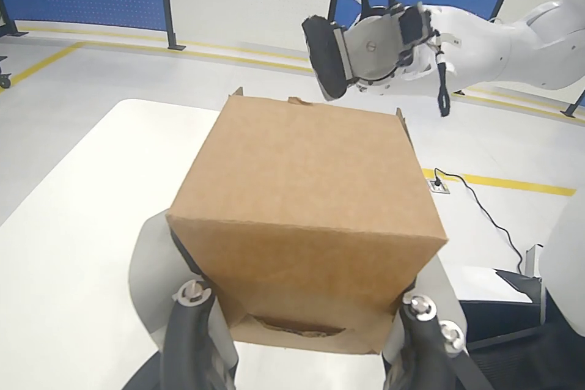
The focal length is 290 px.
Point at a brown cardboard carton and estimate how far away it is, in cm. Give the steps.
Position in the image: (306, 211)
Edge pixels: (172, 205), (442, 245)
Apparent size = sqrt((442 - 172)^2 + (245 - 205)^2) = 273 px
Real size: about 7.6 cm
Depth = focal length * real size / apparent size = 290 * 7.6 / 273 = 8.1 cm
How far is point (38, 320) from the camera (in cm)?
28.5
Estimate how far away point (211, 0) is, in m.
2.428
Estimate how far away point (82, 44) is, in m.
2.460
